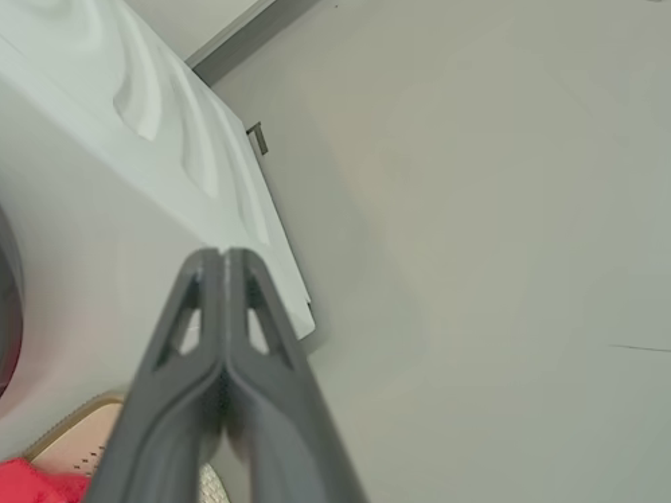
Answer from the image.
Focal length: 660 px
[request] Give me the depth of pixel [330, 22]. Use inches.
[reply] 44.0 inches
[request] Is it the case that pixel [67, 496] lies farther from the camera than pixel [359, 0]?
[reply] No
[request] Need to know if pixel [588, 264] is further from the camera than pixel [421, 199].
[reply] No
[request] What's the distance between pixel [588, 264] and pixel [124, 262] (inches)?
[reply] 15.8 inches
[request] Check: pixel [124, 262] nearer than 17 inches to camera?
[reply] No
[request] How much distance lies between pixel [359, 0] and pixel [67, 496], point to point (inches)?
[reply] 34.1 inches
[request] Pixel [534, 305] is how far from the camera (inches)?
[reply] 24.6 inches
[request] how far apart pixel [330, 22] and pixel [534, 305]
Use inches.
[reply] 26.6 inches
